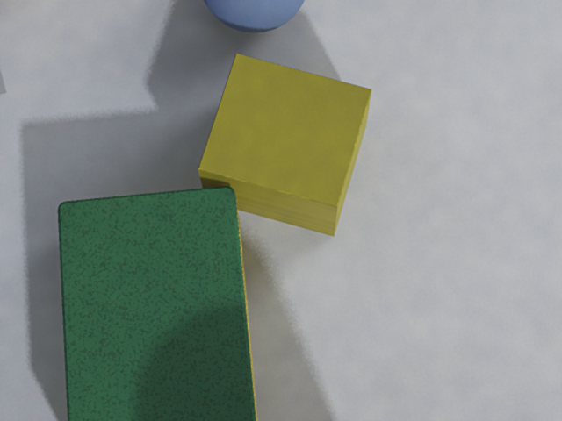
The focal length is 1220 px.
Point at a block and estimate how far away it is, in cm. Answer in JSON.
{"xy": [285, 142], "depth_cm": 43.1}
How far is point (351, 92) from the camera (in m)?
0.436
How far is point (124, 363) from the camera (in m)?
0.414
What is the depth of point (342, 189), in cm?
42.6
